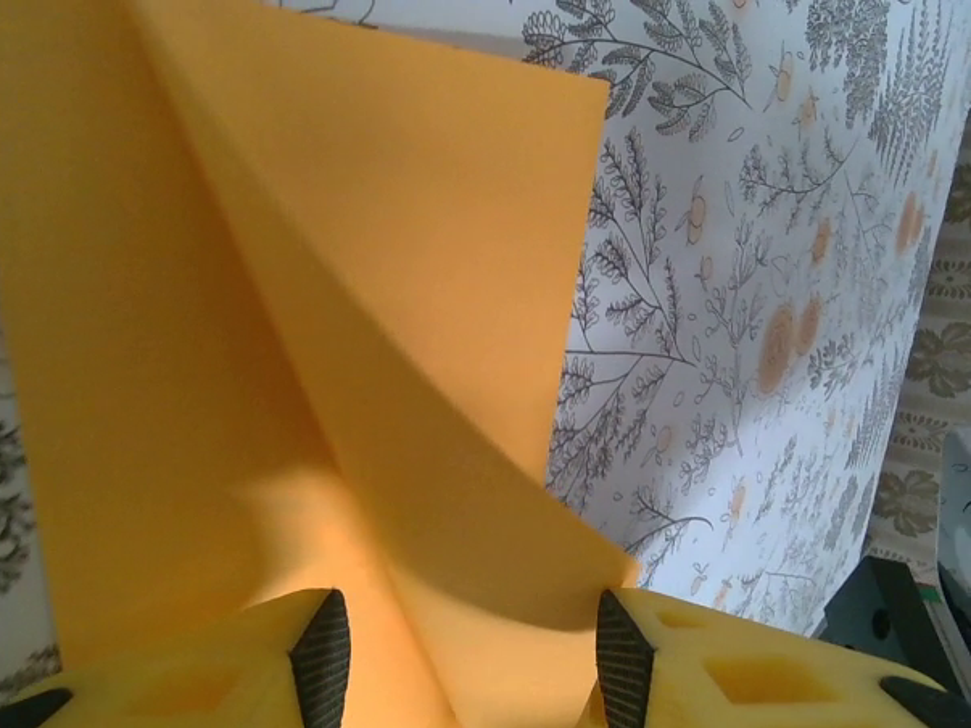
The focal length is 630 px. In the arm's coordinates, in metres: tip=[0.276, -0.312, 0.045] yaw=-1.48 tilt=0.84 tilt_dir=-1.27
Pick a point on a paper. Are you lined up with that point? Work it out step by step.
Paper: pixel (282, 253)
Where the gripper would land if it went straight down: (396, 573)
Error right in the picture: about -0.010 m
Error up in the picture: about 0.053 m
Picture right, in the arm's axes = (cos(yaw), sin(yaw)) = (cos(-1.48), sin(-1.48)) = (0.091, -0.996)
Picture up, in the arm's axes = (-sin(yaw), cos(yaw)) = (0.996, 0.091)
Move = error right * picture right + error up * picture up = -0.010 * (0.091, -0.996) + 0.053 * (0.996, 0.091) = (0.052, 0.015) m
Goal = tip + move = (0.276, -0.312) + (0.052, 0.015) = (0.328, -0.297) m
Distance to move = sqrt(0.052^2 + 0.015^2) = 0.054 m
Lined up (within 0.02 m)? 0.054 >= 0.02, so no
